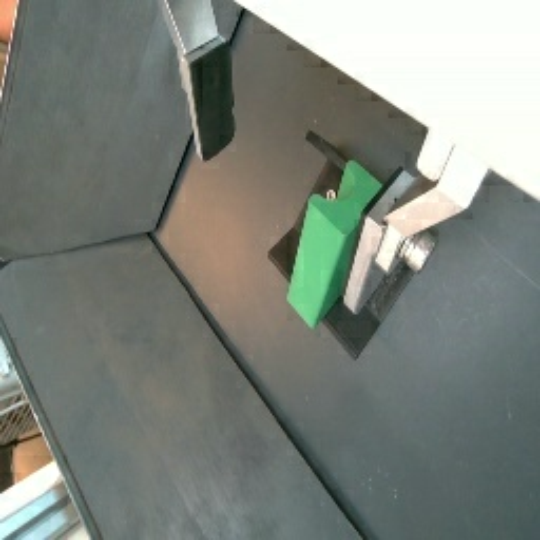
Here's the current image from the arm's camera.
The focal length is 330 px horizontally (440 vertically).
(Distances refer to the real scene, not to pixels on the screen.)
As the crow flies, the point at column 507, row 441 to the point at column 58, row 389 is 47.8 centimeters.
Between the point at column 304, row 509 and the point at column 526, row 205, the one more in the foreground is the point at column 526, row 205.
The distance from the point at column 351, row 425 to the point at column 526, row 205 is 22.2 centimeters.
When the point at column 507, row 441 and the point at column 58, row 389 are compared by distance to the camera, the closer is the point at column 507, row 441.
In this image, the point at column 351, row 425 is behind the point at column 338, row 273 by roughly 8.4 centimeters.
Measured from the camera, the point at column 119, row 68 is 38.7 centimeters away.
